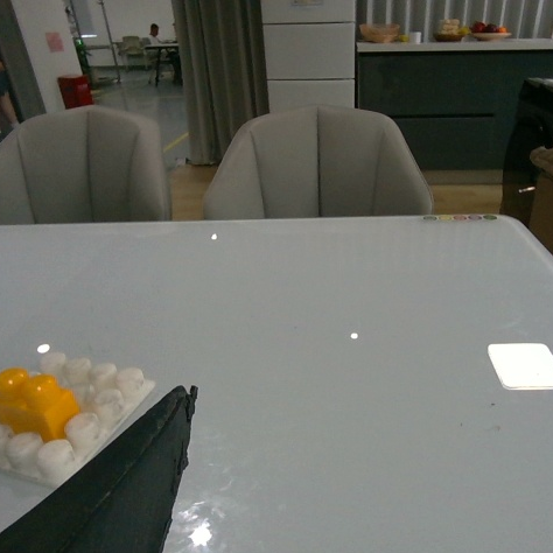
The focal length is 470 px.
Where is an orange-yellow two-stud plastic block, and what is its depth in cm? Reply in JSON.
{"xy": [28, 403], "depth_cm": 38.0}
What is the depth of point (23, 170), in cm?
108.0
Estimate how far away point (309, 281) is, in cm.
68.3
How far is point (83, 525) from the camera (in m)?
0.063
